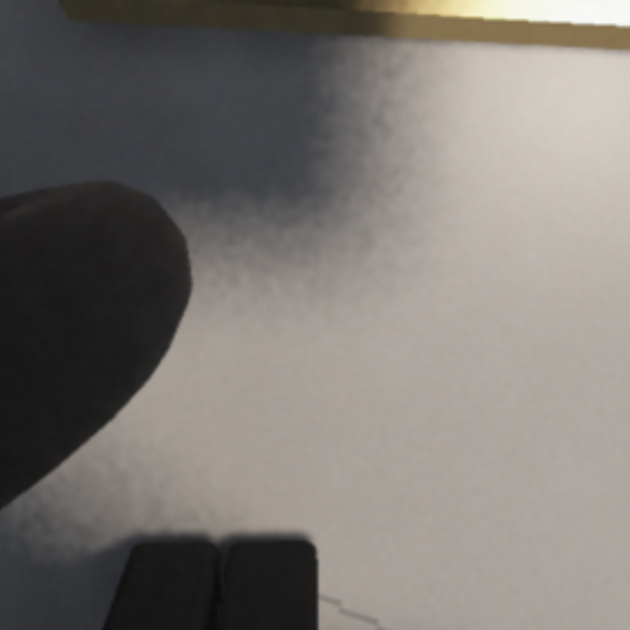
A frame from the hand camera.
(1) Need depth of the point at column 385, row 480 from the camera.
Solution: The depth of the point at column 385, row 480 is 0.101 meters.
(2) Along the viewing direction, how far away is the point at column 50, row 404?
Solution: The depth of the point at column 50, row 404 is 0.032 meters.
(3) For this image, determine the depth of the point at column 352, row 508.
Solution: In camera coordinates, the point at column 352, row 508 has a depth of 0.102 meters.
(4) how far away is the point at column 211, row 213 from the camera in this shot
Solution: Measured from the camera, the point at column 211, row 213 is 0.095 meters away.
